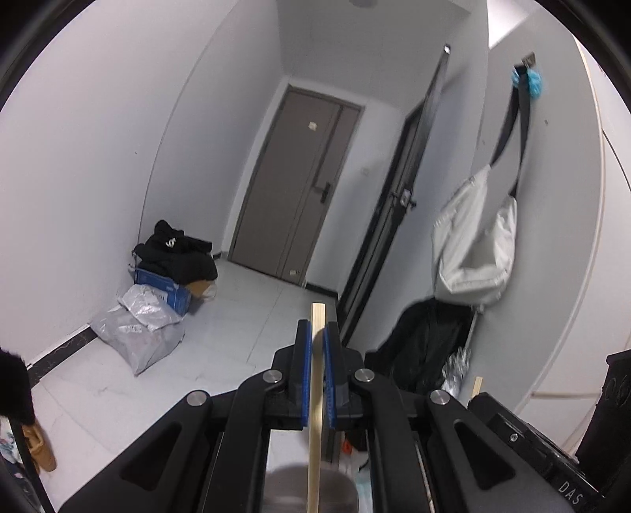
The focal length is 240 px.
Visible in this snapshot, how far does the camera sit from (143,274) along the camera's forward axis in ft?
3.308

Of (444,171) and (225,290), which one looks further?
(225,290)

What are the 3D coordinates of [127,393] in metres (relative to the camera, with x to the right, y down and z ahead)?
(-0.724, 0.476, 0.635)

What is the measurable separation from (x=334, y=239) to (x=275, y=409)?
242.1 centimetres

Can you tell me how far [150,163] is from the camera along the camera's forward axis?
0.890 metres

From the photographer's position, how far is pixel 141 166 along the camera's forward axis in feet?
2.737

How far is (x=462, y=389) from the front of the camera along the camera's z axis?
0.425 metres

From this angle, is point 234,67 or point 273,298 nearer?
point 234,67

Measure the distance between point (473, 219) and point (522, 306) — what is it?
0.207 m

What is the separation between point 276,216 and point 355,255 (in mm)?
896

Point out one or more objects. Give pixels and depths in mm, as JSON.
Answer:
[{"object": "dark coat", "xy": [426, 347], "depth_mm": 443}, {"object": "silver bag", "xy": [138, 332], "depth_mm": 832}, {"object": "pale wooden chopstick", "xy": [316, 434], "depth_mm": 106}, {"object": "white bag", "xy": [473, 253], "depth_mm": 451}, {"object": "blue box", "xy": [165, 287], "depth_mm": 1073}, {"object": "grey door", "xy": [300, 197], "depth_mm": 2362}]

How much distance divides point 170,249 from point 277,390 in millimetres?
1219

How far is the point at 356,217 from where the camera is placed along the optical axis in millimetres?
2382

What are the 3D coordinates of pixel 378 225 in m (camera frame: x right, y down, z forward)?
(0.588, -0.402, 2.168)

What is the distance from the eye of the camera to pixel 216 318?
1.435 meters

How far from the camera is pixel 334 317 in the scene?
2126 mm

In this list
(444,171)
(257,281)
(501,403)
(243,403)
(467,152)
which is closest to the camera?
(243,403)

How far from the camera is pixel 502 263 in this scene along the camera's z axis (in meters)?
0.372
